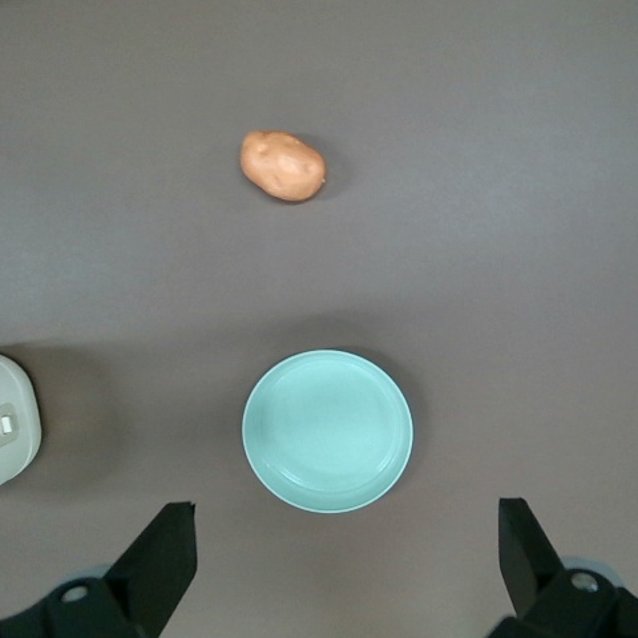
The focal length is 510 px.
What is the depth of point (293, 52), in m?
0.564
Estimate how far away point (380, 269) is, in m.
0.595
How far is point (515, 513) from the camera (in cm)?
12.5
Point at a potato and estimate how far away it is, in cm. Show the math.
Pixel: (277, 160)
Opposite edges: (243, 139), (318, 190)
Span in the image = sqrt((318 - 243)^2 + (190 - 139)^2) = 91 px
Real span ≈ 9.2 cm
Distance = focal length * real span / span in the image = 510 * 9.2 / 91 = 51.6 cm
